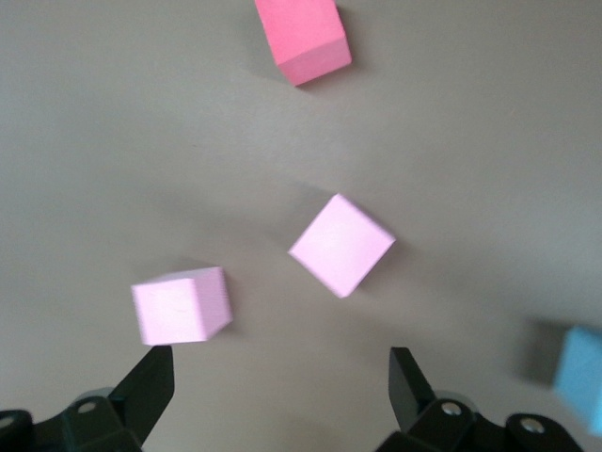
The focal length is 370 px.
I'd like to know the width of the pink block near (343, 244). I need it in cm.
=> The pink block near (343, 244): about 6.0 centimeters.
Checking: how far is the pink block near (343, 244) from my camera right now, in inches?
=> Somewhere near 11.6 inches.
